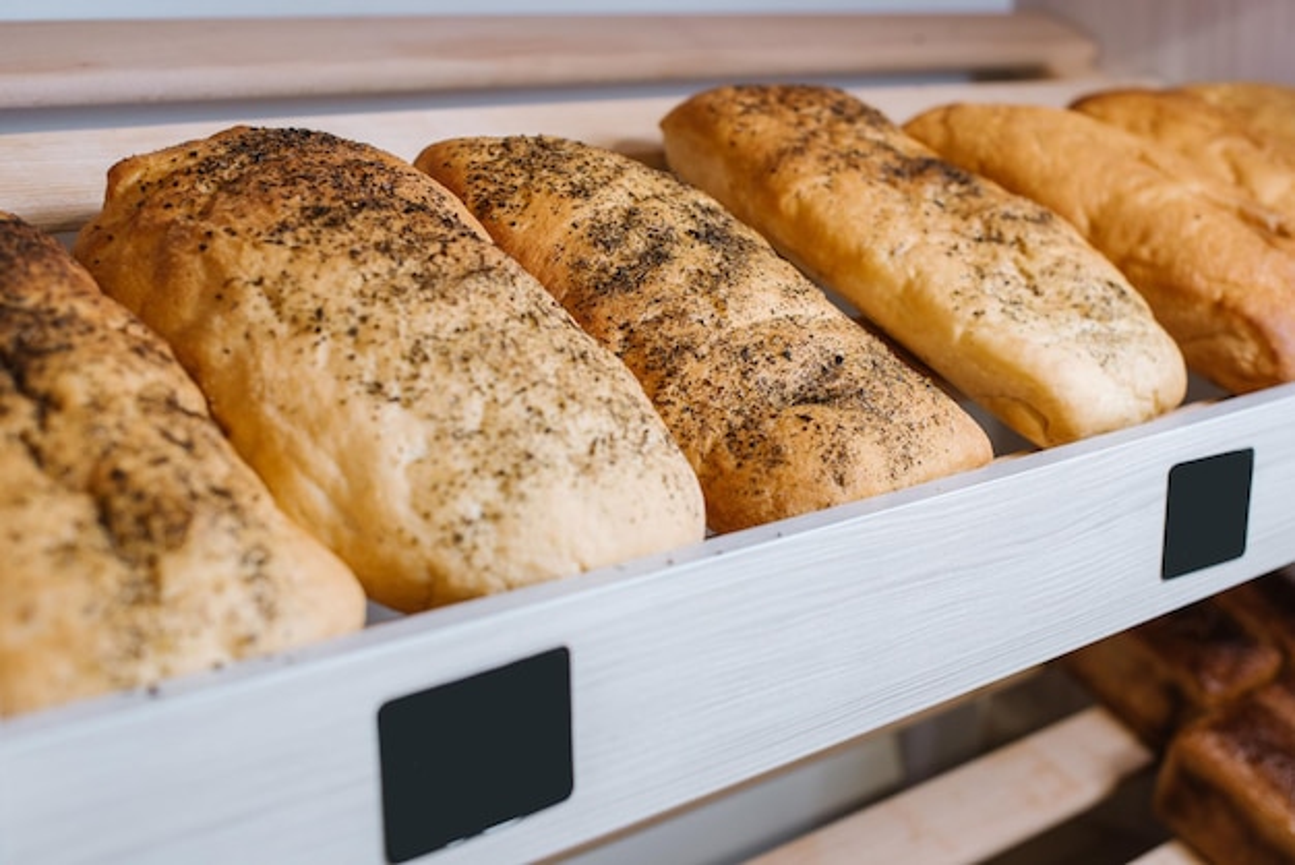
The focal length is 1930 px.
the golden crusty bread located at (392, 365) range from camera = 57.4 cm.
